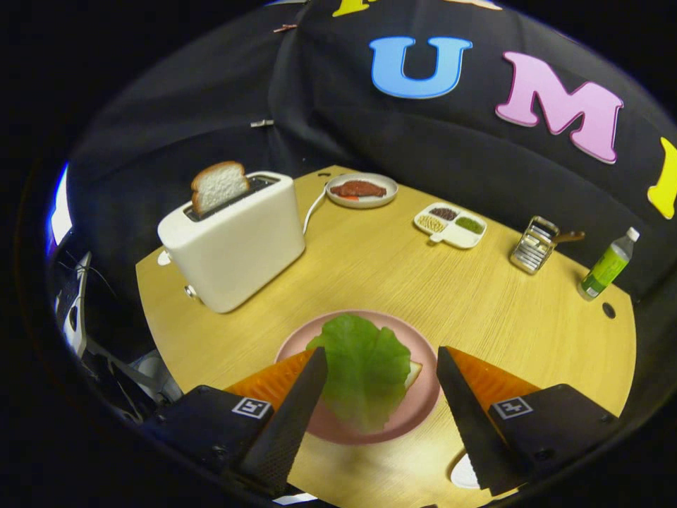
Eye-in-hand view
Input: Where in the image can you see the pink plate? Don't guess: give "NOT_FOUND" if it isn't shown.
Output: x=424, y=403
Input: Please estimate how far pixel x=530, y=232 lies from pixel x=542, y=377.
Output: 31.1cm
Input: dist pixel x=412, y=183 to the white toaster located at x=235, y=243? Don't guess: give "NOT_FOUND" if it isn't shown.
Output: 58.1cm
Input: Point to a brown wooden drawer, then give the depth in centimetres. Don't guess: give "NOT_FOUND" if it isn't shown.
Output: NOT_FOUND
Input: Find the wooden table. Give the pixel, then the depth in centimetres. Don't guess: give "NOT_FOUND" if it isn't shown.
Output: x=494, y=303, 30.5cm
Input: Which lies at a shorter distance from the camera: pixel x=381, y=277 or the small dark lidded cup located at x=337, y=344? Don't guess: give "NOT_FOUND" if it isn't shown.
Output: NOT_FOUND
